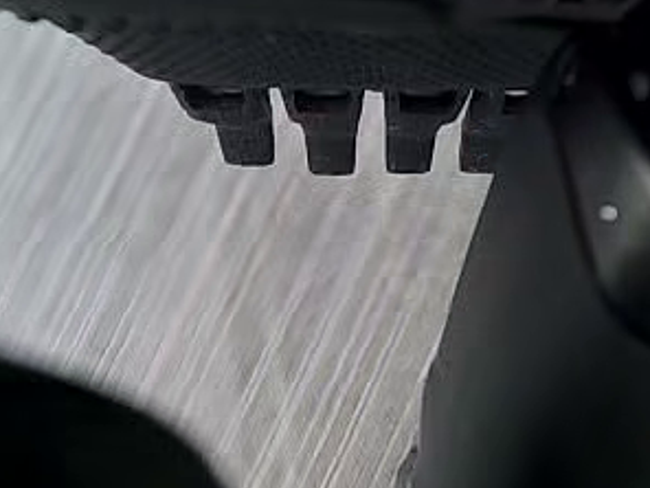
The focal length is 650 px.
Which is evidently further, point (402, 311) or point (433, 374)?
point (402, 311)

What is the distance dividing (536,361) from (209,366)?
0.64 m

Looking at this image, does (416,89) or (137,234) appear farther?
(137,234)

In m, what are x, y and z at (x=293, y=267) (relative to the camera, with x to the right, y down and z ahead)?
(-0.031, 0.024, 0.668)

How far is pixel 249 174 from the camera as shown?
0.70m

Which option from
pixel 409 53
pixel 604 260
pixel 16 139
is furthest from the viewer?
pixel 16 139

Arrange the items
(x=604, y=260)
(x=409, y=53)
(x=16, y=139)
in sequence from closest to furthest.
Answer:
(x=604, y=260), (x=409, y=53), (x=16, y=139)

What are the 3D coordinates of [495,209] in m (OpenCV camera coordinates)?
(0.018, -0.003, 0.066)

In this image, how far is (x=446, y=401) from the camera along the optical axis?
7.8 cm

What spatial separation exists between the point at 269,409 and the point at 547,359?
61.4 centimetres

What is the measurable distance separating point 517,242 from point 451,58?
23 millimetres

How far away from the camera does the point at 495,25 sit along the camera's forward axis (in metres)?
0.06

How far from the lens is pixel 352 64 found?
7.6 cm

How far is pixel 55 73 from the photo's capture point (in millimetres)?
793

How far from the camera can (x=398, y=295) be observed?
0.63 m

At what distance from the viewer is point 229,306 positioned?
0.68 metres

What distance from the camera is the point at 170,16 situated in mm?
69

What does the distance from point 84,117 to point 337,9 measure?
76.8 cm

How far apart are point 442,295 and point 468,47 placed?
56.7 centimetres

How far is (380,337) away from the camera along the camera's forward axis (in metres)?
0.63

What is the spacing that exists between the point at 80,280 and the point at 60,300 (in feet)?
0.10

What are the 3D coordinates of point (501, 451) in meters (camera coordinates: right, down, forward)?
(0.019, 0.022, 0.069)

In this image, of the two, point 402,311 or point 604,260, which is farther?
point 402,311
